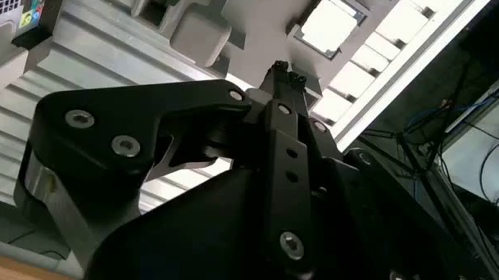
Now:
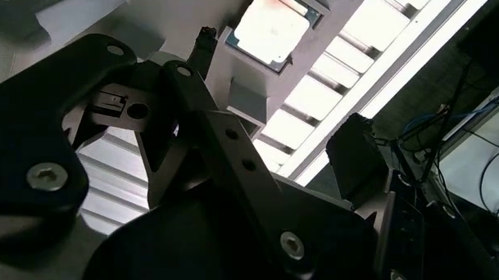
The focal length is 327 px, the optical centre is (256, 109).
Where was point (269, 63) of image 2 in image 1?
[324, 51]
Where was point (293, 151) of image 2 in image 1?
[334, 123]
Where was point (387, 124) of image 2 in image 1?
[393, 117]
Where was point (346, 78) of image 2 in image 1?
[378, 64]
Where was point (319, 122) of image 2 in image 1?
[355, 99]
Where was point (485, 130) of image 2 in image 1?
[485, 123]
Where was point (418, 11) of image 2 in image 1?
[434, 12]
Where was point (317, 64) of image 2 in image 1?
[357, 53]
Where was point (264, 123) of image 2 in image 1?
[319, 95]
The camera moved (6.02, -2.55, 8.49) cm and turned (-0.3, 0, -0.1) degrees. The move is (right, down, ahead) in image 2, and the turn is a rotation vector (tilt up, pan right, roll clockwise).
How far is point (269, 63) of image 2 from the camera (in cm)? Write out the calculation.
Match in image 1: (324, 51)
Lens distortion: small
With the camera's turn undone = (324, 51) rotated by (0.3, 0, 0.1) degrees = (324, 49)
Disparity in x = 324 − 269 = 55 px
Pixels from centre = 324 − 256 = 68 px
Depth = (focal length × move right − pixels from centre × move ahead) ÷ disparity = (327 × 6.02 − 68 × 8.49) ÷ 55 = (1968.54 − 577.32) ÷ 55 = 1391.22 ÷ 55 = 25.3 cm
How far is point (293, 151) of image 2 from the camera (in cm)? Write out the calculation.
Match in image 1: (334, 123)
Lens distortion: small
With the camera's turn undone = (334, 123) rotated by (0.3, 0, 0.1) degrees = (334, 121)
Disparity in x = 334 − 293 = 41 px
Pixels from centre = 334 − 256 = 78 px
Depth = (focal length × move right − pixels from centre × move ahead) ÷ disparity = (327 × 6.02 − 78 × 8.49) ÷ 41 = (1968.54 − 662.22) ÷ 41 = 1306.32 ÷ 41 = 31.9 cm
